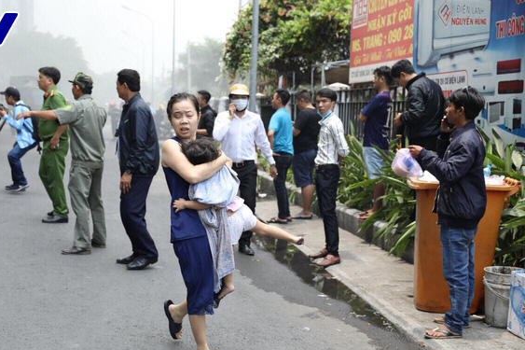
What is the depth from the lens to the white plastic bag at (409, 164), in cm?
514.5
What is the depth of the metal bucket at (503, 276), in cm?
543.0
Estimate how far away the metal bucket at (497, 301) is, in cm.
530.1
